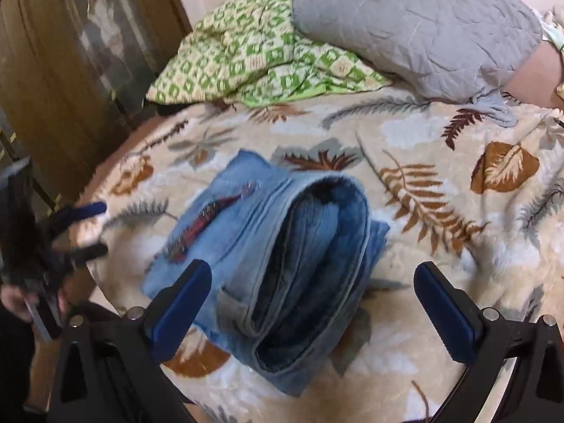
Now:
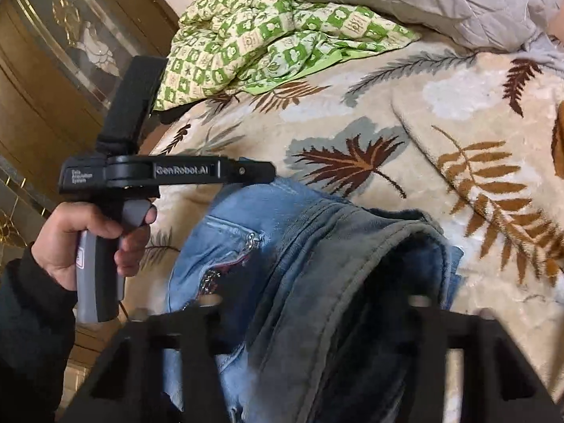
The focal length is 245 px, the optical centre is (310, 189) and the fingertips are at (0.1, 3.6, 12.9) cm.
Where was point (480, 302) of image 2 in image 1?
[401, 261]
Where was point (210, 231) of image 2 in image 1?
[216, 184]
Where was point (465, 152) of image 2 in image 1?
[402, 169]
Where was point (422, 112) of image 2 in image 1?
[377, 140]
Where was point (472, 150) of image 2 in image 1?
[408, 168]
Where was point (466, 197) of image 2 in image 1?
[397, 196]
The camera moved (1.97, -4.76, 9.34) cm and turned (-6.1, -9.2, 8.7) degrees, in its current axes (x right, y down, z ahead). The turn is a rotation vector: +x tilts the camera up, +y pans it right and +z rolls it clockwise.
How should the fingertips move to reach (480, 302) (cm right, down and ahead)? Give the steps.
Match in image 1: (401, 261)
Lens distortion: too large to triangulate
Depth ≈ 13.0 cm
Right of the camera ≈ 12.2 cm
Down from the camera ≈ 8.1 cm
Offset = (right, down, depth) - fingertips = (12.2, 8.1, 13.0) - (0.1, 3.6, 12.9) = (12.1, 4.5, 0.1) cm
Between the fingers? no
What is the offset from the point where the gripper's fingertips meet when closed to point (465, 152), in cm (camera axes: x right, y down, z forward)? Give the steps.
Match in image 1: (402, 169)
Lens distortion: too large to triangulate
Depth ≈ 20.1 cm
Right of the camera ≈ 15.0 cm
Down from the camera ≈ -3.6 cm
Offset = (right, down, depth) - fingertips = (15.0, -3.6, 20.1) - (0.1, 3.6, 12.9) = (14.9, -7.2, 7.2) cm
Between the fingers? no
